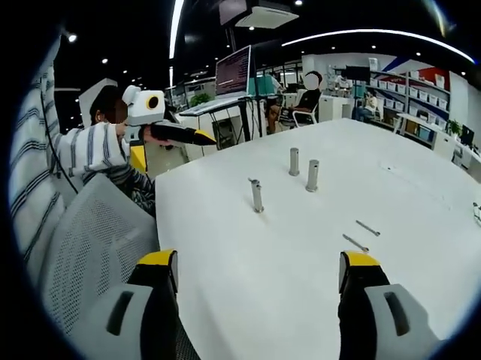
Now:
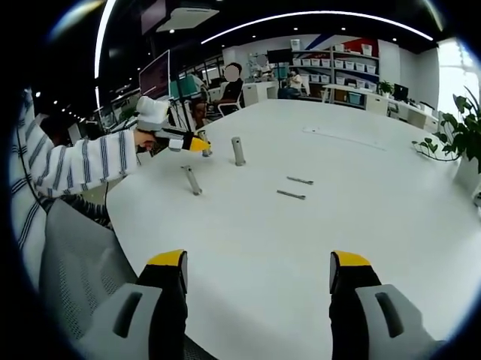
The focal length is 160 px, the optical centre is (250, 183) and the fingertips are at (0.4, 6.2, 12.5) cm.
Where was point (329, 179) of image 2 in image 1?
[396, 234]
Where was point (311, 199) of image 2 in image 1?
[373, 253]
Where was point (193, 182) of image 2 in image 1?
[257, 198]
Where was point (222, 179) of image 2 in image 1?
[289, 202]
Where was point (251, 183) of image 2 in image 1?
[319, 217]
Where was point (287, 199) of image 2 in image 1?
[350, 247]
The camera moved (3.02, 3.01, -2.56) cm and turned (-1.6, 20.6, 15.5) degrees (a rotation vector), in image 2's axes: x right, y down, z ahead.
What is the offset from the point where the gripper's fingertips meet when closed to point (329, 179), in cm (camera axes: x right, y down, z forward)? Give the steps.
Match in image 1: (396, 234)
Lens distortion: too large to triangulate
Estimated depth ≈ 28.6 cm
Right of the camera ≈ 15.4 cm
Down from the camera ≈ -0.7 cm
From the fingertips = (right, down, depth) − fingertips = (15.4, -0.7, 28.6) − (0.4, 6.2, 12.5) = (15.0, -6.9, 16.1) cm
Between the fingers? no
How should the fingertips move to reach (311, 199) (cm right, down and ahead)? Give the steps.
Match in image 1: (373, 253)
Lens distortion: too large to triangulate
Estimated depth ≈ 25.5 cm
Right of the camera ≈ 10.2 cm
Down from the camera ≈ 2.7 cm
From the fingertips = (right, down, depth) − fingertips = (10.2, 2.7, 25.5) − (0.4, 6.2, 12.5) = (9.8, -3.5, 13.0) cm
Between the fingers? no
